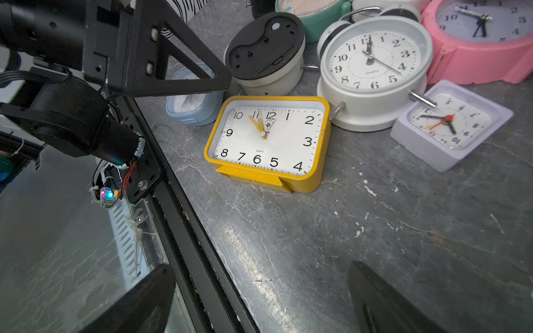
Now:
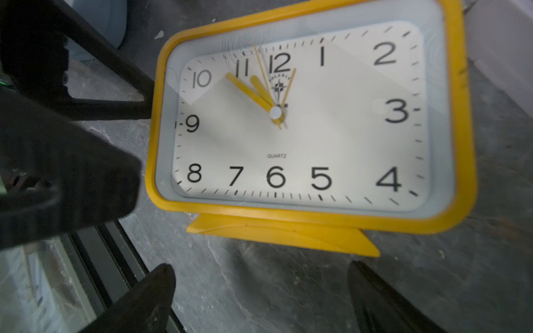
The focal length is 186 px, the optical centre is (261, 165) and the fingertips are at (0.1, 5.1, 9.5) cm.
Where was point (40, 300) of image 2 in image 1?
[138, 274]
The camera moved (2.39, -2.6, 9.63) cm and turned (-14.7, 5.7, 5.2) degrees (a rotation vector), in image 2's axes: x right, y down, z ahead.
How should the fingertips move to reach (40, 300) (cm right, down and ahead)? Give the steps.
In image 1: (138, 274)
Lens distortion: small
Corrected for the turn = (138, 274) rotated by (14.7, -5.7, -5.2) degrees = (134, 233)
Shift in x = 134 - 40 = 94 px
Pixels from centre = 134 - 261 = -127 px
Depth = (focal length * move right - pixels from centre * move ahead) / shift = (186 * 2.39 - (-127) * 9.63) / 94 = (444.54 - (-1223.01)) / 94 = 1667.55 / 94 = 17.7 cm
Right of the camera ≈ -21.0 cm
Down from the camera ≈ 12.0 cm
Offset = (right, down, depth) - fingertips = (-21.0, 12.0, 17.7) - (0.1, 5.1, 9.5) = (-21.1, 6.9, 8.2) cm
Is that point where the fingertips would close? no
